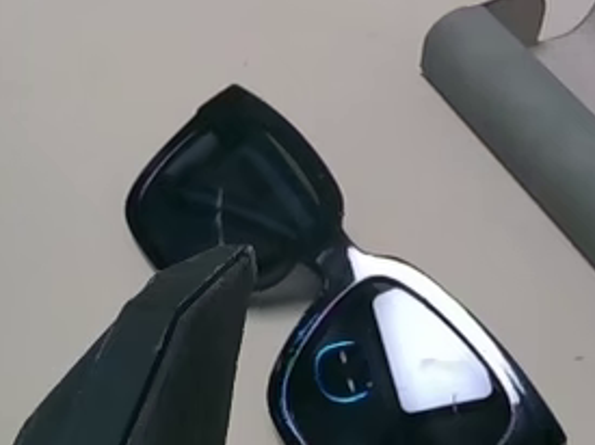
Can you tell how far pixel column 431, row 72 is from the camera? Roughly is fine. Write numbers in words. twenty-nine centimetres
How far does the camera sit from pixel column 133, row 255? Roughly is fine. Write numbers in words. twenty-three centimetres
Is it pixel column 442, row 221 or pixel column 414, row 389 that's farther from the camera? pixel column 442, row 221
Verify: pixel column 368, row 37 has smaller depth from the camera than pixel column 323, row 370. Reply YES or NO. NO
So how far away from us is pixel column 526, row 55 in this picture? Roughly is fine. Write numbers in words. twenty-seven centimetres
